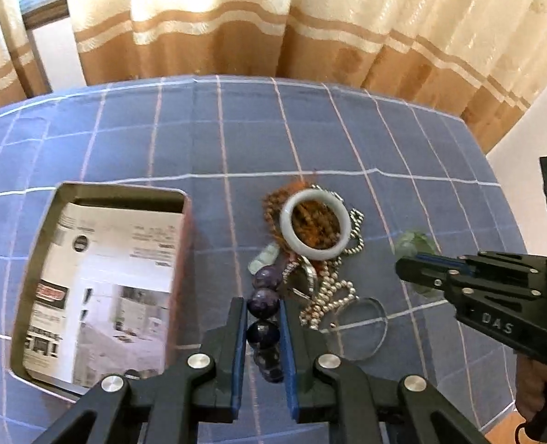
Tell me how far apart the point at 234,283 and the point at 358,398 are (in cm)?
21.2

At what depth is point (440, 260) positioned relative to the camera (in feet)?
0.594

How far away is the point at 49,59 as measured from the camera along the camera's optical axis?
21.98 inches

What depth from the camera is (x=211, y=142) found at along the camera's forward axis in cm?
34.3

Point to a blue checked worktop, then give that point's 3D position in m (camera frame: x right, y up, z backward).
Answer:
(303, 123), at (0.044, 0.142, -0.389)

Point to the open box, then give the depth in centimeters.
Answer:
(105, 279), 23.9 centimeters

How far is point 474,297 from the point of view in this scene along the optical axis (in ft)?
0.405

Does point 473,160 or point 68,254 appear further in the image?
point 473,160

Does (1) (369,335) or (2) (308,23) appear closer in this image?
(1) (369,335)

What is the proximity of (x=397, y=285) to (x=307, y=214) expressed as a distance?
0.131m

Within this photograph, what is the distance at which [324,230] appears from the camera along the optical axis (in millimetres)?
292

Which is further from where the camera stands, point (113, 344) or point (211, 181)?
point (211, 181)

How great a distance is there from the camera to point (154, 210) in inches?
10.98

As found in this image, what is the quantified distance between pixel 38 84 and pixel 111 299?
0.825 metres

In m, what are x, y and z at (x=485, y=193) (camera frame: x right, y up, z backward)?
(0.393, 0.057, -0.417)

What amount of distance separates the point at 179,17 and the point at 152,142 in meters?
0.455

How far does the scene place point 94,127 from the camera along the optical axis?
1.059 feet

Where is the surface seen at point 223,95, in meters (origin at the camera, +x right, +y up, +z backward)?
(-0.072, 0.190, -0.388)

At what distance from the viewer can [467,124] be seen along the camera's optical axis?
3.371ft
